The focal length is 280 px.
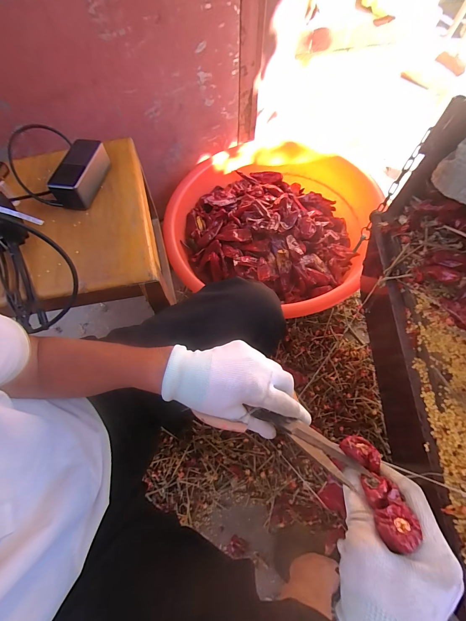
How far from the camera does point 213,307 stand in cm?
39.8

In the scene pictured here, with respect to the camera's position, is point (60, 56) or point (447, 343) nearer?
point (447, 343)

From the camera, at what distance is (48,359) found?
1.085ft

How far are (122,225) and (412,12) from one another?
137.5 cm

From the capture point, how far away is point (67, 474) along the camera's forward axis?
1.060ft

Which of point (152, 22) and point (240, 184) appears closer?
point (152, 22)

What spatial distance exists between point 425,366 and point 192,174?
745mm

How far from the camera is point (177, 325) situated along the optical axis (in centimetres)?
40.5

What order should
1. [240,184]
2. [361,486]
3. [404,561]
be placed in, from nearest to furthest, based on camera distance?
[404,561], [361,486], [240,184]

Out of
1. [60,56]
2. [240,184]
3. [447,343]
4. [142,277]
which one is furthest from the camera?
[240,184]

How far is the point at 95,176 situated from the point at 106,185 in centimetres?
2.4

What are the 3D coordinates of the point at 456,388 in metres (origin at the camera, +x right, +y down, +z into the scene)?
(0.266, 0.093, 0.333)

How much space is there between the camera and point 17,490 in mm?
263

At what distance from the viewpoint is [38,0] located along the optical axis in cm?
48.4

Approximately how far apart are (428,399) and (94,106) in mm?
865

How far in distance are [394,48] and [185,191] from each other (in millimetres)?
1136

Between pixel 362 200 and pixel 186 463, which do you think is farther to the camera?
pixel 362 200

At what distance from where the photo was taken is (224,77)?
72.3 cm

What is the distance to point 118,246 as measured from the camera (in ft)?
1.501

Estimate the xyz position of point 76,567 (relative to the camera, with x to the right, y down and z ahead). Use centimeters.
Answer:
(-16.4, 26.9, 29.3)

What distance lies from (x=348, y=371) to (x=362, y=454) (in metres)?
0.524

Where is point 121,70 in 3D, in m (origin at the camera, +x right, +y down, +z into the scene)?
(-0.242, -0.521, 0.608)

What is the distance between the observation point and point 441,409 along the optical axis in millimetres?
327
